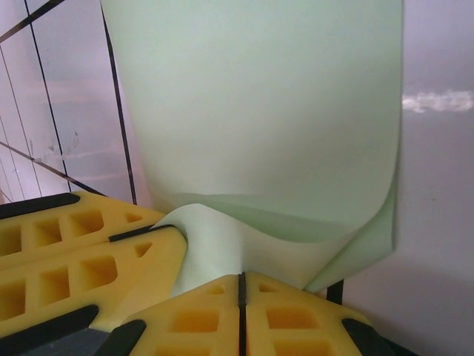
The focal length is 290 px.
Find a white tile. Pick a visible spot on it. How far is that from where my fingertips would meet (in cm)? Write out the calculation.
Where the fingertips would meet: pixel (243, 289), depth ≈ 9.3 cm
White tile: pixel (18, 50), depth ≈ 20.8 cm
Ahead = object depth − fingertip depth = 20.8 − 9.3 = 11.5 cm
Right of the fingertips ≈ -15.8 cm
Down from the fingertips ≈ -12.8 cm
Distance = √(ahead² + right² + down²) = √(11.5² + (-15.8)² + (-12.8)²) = 23.4 cm
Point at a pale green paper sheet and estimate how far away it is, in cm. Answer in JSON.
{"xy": [264, 103], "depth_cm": 7.2}
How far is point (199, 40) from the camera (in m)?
0.081
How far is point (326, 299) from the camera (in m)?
0.074
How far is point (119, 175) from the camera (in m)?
0.143
